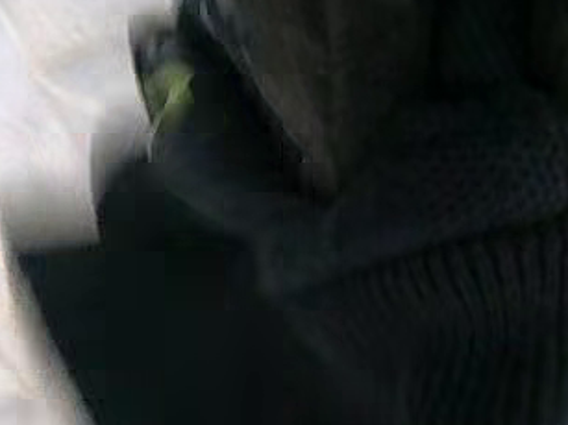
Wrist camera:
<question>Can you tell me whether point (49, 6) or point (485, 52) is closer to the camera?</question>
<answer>Point (485, 52).</answer>
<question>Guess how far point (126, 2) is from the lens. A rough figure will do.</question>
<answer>71 centimeters.</answer>
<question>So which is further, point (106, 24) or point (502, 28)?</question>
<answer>Point (106, 24).</answer>
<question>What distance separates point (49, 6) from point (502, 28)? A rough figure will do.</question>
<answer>70 centimeters.</answer>
